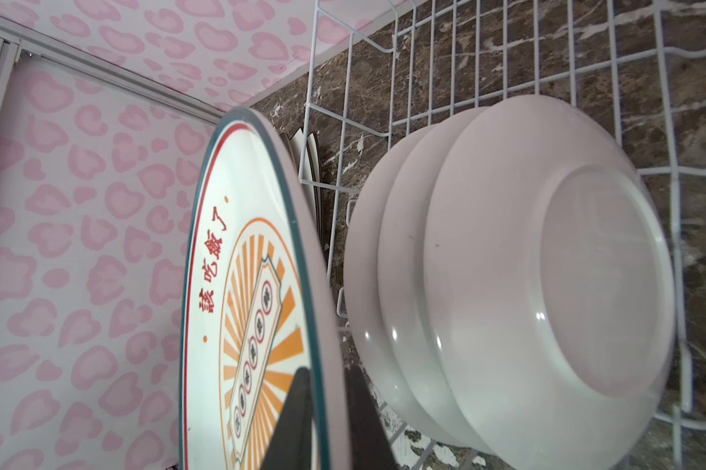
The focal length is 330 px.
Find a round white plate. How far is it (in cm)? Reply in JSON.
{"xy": [254, 275], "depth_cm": 15.7}
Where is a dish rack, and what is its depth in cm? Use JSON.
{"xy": [434, 11], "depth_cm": 40.4}
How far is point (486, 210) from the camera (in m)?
0.154
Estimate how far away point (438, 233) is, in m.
0.155
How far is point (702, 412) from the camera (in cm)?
20.4
